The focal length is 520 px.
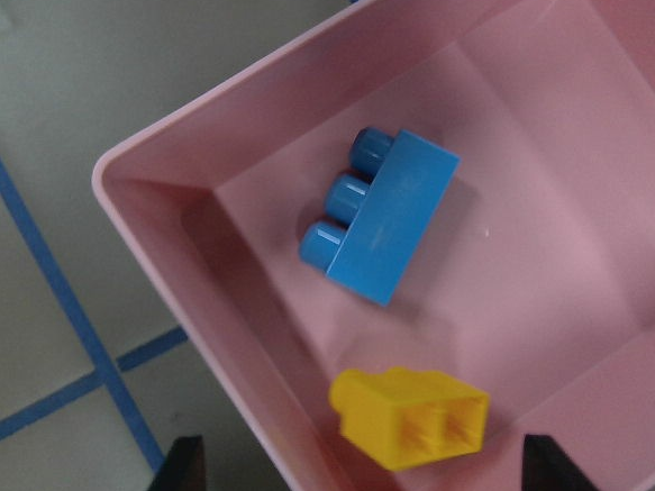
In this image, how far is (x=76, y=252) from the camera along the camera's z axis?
1.056 ft

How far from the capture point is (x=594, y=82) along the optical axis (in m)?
0.338

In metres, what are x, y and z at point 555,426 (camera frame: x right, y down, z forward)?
(0.131, 0.104, 0.298)

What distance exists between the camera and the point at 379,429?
249 millimetres

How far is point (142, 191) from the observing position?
0.830 feet

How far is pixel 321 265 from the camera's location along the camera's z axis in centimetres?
28.9

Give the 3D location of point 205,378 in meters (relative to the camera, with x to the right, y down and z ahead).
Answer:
(-0.076, 0.082, 0.320)

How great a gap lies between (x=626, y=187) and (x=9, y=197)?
1.271ft

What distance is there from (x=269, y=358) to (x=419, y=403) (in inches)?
4.05

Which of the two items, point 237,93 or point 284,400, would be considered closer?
point 237,93

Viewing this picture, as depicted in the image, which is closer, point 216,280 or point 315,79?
point 315,79

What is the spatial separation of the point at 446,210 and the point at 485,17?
0.122 meters

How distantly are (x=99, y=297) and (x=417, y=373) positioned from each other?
0.199 meters

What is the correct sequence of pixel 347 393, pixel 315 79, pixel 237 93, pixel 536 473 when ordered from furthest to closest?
1. pixel 347 393
2. pixel 315 79
3. pixel 237 93
4. pixel 536 473

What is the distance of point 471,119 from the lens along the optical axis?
33.2 centimetres

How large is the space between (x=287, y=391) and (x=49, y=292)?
6.17 inches

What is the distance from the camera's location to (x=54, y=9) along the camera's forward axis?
1.078ft

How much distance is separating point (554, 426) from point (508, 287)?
0.085 metres

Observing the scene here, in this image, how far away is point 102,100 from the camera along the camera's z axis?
329mm

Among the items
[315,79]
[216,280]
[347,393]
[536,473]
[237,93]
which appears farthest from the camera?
[216,280]

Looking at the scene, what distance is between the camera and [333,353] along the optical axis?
319 mm

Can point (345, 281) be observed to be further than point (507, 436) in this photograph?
No

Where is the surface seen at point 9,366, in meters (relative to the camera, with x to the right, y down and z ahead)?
(-0.193, 0.074, 0.313)
